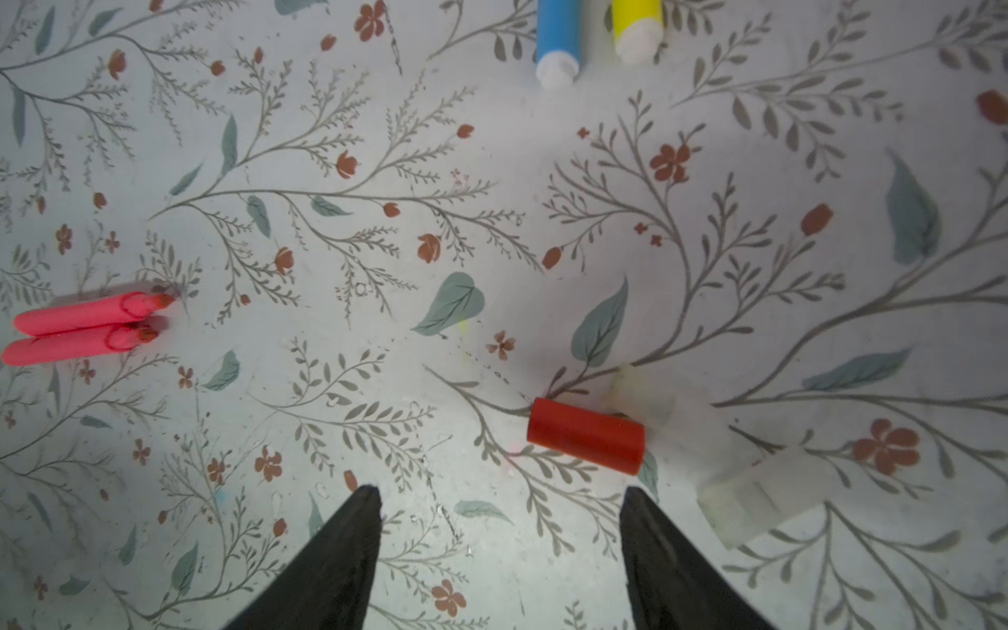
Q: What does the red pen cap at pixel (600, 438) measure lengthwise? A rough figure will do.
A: 4 cm
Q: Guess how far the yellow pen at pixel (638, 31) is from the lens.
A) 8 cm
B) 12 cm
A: B
